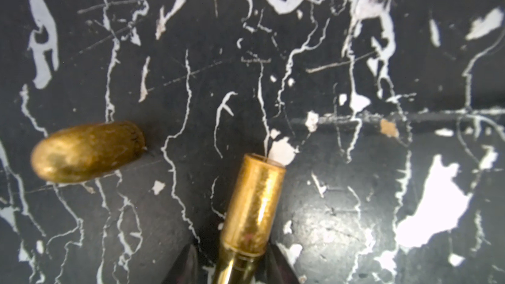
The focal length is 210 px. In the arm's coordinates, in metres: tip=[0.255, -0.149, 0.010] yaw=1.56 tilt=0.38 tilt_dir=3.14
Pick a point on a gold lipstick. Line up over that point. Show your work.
Gold lipstick: at (248, 231)
Going straight down, the gripper lands at: (233, 256)
Gap right in the image ≈ 0.006 m
Gap up in the image ≈ 0.020 m
Image right, in the arm's axes = (cos(yaw), sin(yaw)) = (cos(1.56), sin(1.56)) = (0.011, 1.000)
Image up, in the arm's axes = (-sin(yaw), cos(yaw)) = (-1.000, 0.011)
Move = gap right × image right + gap up × image up = 0.006 × (0.011, 1.000) + 0.020 × (-1.000, 0.011) = (-0.020, 0.006) m
Goal = tip + move = (0.255, -0.149) + (-0.020, 0.006) = (0.235, -0.143) m
Distance to move = √((-0.020)² + 0.006²) = 0.021 m
Lined up already (within 0.02 m)? 0.021 ≥ 0.02, so no
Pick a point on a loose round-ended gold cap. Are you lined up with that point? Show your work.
Loose round-ended gold cap: at (85, 151)
Going straight down, the gripper lands at: (233, 256)
Gap right in the image ≈ -0.046 m
Gap up in the image ≈ 0.051 m
Image right, in the arm's axes = (cos(yaw), sin(yaw)) = (cos(1.56), sin(1.56)) = (0.011, 1.000)
Image up, in the arm's axes = (-sin(yaw), cos(yaw)) = (-1.000, 0.011)
Move = gap right × image right + gap up × image up = -0.046 × (0.011, 1.000) + 0.051 × (-1.000, 0.011) = (-0.052, -0.045) m
Goal = tip + move = (0.255, -0.149) + (-0.052, -0.045) = (0.203, -0.194) m
Distance to move = √((-0.052)² + (-0.045)²) = 0.069 m
Lined up (within 0.02 m)? 0.069 ≥ 0.02, so no
